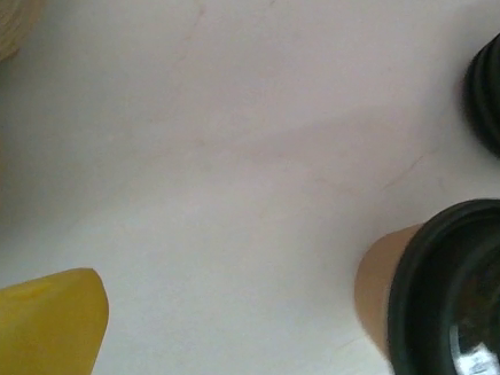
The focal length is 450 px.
For the fingers to line up with the black lid @ (x=465, y=338), the hand should shift 1.8 inches right.
Depth-wise, along the approach, the black lid @ (x=465, y=338) lies in front of the fingers by 1.2 inches.
